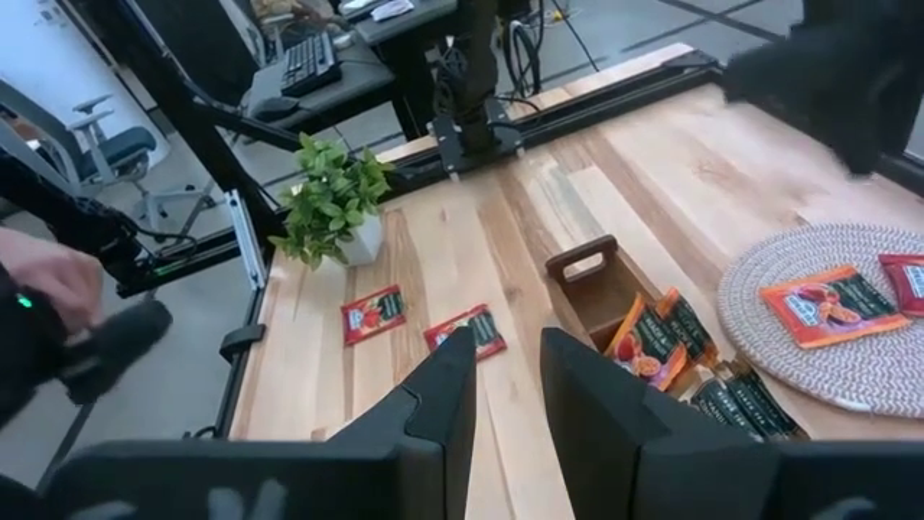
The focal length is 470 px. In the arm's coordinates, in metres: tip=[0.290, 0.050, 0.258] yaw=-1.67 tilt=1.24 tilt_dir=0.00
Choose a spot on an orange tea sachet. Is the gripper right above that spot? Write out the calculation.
Orange tea sachet: pixel (832, 309)
Going straight down, the gripper lands: below the picture
Offset right in the picture ≈ 0.221 m
Offset up in the picture ≈ 0.188 m
Picture right, in the arm's axes = (cos(yaw), sin(yaw)) = (cos(-1.67), sin(-1.67)) = (-0.099, -0.995)
Picture up, in the arm's axes = (-sin(yaw), cos(yaw)) = (0.995, -0.099)
Move = offset right * picture right + offset up * picture up = 0.221 * (-0.099, -0.995) + 0.188 * (0.995, -0.099) = (0.165, -0.239) m
Target = tip + move = (0.290, 0.050) + (0.165, -0.239) = (0.455, -0.189) m
Distance to move = sqrt(0.165^2 + (-0.239)^2) = 0.290 m
Lined up (within 0.02 m)? 0.290 >= 0.02, so no
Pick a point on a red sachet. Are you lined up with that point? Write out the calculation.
Red sachet: pixel (903, 266)
Going straight down, the gripper lands: below the picture
Offset right in the picture ≈ 0.286 m
Offset up in the picture ≈ 0.213 m
Picture right, in the arm's axes = (cos(yaw), sin(yaw)) = (cos(-1.67), sin(-1.67)) = (-0.099, -0.995)
Picture up, in the arm's axes = (-sin(yaw), cos(yaw)) = (0.995, -0.099)
Move = offset right * picture right + offset up * picture up = 0.286 * (-0.099, -0.995) + 0.213 * (0.995, -0.099) = (0.184, -0.306) m
Target = tip + move = (0.290, 0.050) + (0.184, -0.306) = (0.474, -0.256) m
Distance to move = sqrt(0.184^2 + (-0.306)^2) = 0.357 m
Lined up (within 0.02 m)? 0.357 >= 0.02, so no
